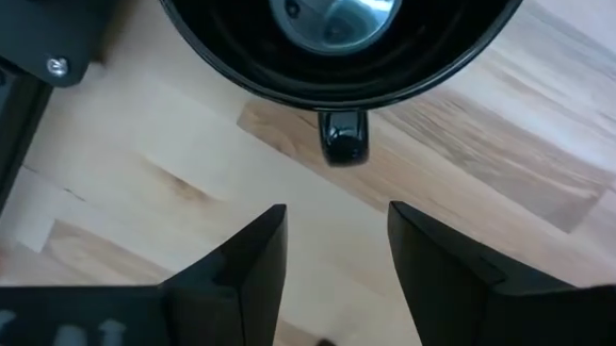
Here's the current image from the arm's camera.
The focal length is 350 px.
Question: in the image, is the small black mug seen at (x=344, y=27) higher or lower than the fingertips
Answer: higher

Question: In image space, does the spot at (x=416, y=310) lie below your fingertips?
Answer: yes

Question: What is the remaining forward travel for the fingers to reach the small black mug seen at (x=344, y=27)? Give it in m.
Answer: 0.093 m

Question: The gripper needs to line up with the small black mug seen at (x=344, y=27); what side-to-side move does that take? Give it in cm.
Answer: 1.1 cm to the right

